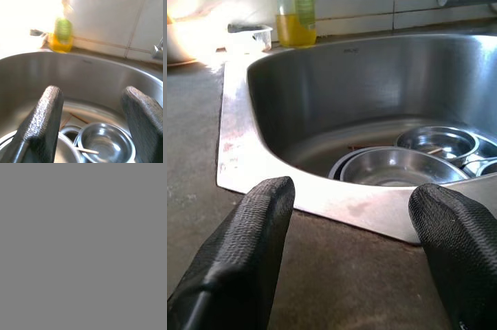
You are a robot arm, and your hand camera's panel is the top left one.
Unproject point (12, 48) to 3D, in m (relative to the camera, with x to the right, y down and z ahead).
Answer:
(-0.197, -0.097, 0.394)

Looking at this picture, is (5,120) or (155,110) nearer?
(155,110)

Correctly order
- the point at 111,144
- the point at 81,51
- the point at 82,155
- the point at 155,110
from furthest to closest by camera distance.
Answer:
the point at 81,51 → the point at 111,144 → the point at 82,155 → the point at 155,110

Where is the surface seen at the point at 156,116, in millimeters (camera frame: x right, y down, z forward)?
(36, 17, 66)

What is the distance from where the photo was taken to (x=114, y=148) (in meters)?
0.377

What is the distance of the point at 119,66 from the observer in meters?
0.421

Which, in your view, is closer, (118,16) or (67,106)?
(118,16)

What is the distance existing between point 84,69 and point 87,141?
0.695 feet

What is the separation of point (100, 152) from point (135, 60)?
0.305 metres

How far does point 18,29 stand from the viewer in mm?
458

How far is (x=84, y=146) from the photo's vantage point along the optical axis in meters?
0.357

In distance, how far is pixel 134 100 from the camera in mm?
83

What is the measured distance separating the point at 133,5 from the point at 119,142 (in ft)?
1.282

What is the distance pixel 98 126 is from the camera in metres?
0.413

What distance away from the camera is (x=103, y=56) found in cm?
45.5

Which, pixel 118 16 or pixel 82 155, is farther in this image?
pixel 118 16

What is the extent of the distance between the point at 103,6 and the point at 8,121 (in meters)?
0.431

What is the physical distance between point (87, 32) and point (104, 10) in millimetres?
82

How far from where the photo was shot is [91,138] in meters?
0.384

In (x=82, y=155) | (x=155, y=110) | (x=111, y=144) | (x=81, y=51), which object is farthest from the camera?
(x=81, y=51)

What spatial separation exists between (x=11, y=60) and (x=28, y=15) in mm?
194

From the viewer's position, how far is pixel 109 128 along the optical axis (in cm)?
41.1

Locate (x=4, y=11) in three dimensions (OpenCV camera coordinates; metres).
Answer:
(-0.259, -0.237, 0.459)
